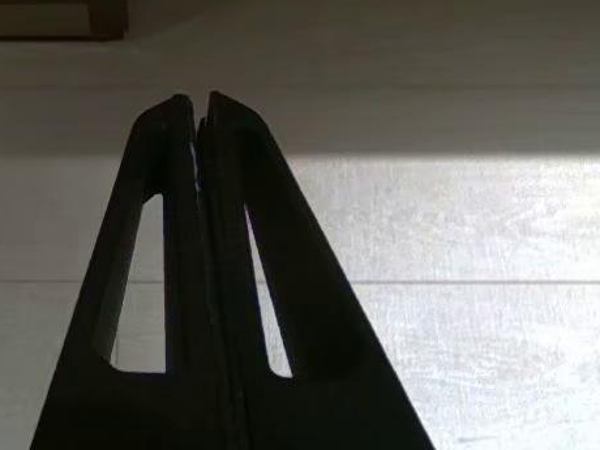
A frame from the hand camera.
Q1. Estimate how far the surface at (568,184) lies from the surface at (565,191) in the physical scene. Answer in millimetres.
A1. 7 mm

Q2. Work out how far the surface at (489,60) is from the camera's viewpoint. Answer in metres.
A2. 0.872 m

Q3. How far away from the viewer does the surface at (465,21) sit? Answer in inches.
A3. 34.9 in

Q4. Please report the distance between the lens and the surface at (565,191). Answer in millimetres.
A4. 830 mm

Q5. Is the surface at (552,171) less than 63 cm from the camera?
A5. no

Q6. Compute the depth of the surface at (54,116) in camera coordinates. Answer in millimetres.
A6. 777 mm

